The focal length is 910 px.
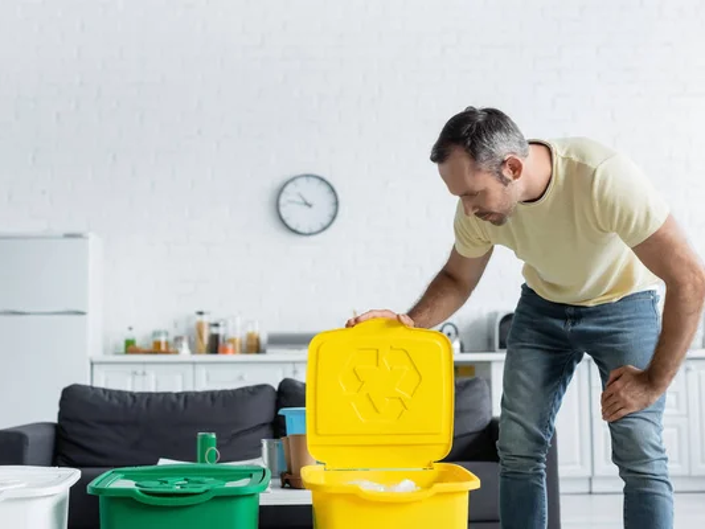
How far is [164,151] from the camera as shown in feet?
19.2

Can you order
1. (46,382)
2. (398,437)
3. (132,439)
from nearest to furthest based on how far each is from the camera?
(398,437), (132,439), (46,382)

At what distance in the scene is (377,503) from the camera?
1.95m

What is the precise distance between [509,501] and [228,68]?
4199 mm

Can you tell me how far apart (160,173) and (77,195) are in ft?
1.80

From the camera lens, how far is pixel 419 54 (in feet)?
19.4

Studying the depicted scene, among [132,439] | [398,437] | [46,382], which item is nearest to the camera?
[398,437]

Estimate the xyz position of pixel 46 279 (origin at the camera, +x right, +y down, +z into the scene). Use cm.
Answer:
(-175, 9, 524)

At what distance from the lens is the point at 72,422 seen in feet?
12.2

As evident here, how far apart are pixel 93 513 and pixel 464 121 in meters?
2.04

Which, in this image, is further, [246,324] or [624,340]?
[246,324]

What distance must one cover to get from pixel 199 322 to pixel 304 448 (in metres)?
2.91

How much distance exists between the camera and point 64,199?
585cm

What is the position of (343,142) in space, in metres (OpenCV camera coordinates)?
(-0.06, -0.79, 5.88)

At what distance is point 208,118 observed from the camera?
5883 mm

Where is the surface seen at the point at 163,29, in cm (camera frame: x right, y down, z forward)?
(-122, -152, 591)

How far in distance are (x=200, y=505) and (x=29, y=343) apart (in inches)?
144

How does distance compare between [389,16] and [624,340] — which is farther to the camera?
[389,16]

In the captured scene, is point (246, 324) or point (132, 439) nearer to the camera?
point (132, 439)

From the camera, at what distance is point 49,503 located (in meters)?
1.83

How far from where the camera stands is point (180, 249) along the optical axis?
5829 mm

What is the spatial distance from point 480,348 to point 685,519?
1.78 m

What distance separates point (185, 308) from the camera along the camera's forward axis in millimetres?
5809
